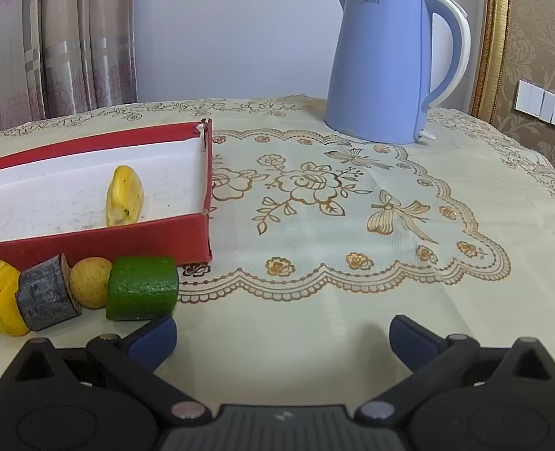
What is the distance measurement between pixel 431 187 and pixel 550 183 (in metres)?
0.280

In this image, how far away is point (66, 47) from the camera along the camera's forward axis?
703mm

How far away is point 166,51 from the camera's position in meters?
1.098

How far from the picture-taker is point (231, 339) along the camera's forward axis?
0.505ft

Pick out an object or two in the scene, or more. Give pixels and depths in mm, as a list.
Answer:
- blue kettle [380, 64]: 378 mm

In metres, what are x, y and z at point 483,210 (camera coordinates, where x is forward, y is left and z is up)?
(0.275, -0.205, 0.016)

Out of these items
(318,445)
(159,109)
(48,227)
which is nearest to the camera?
(318,445)

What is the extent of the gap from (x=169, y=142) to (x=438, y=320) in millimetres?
299

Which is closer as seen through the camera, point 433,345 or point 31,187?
point 433,345

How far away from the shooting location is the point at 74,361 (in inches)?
2.89

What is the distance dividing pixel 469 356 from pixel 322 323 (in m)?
0.099

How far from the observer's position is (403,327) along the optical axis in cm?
11.3

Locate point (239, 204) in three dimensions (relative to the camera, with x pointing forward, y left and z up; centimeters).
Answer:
(26.2, 3.1, 1.8)

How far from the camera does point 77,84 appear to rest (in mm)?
800

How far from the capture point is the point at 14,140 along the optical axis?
1.429ft

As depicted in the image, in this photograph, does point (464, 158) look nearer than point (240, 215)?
No

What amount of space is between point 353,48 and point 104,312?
0.422 metres

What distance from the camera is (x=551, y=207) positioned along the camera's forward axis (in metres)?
0.300
